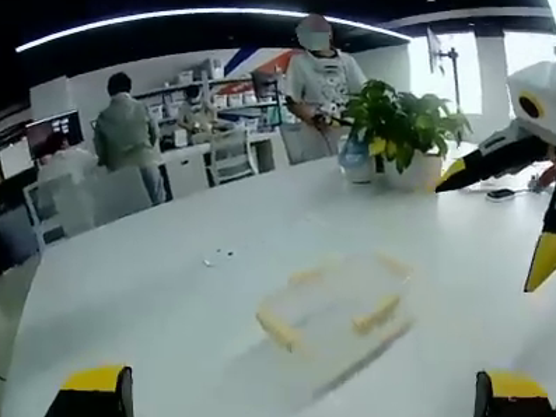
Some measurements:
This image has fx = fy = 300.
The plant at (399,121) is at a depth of 0.8 meters.
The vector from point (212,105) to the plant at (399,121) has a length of 4.6 meters.
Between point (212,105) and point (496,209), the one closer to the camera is point (496,209).
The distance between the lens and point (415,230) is 0.6 meters.
